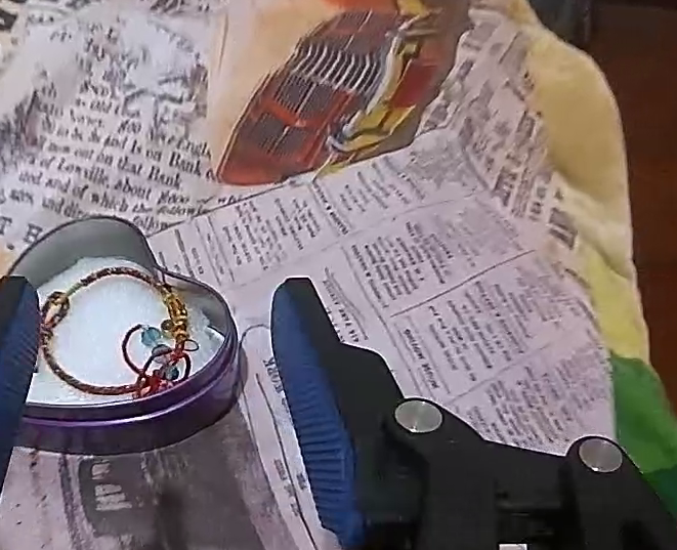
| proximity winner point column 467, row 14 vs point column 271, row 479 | point column 271, row 479 |
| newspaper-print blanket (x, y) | column 425, row 283 |
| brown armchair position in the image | brown armchair not found |
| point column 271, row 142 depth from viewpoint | 33.8 cm |
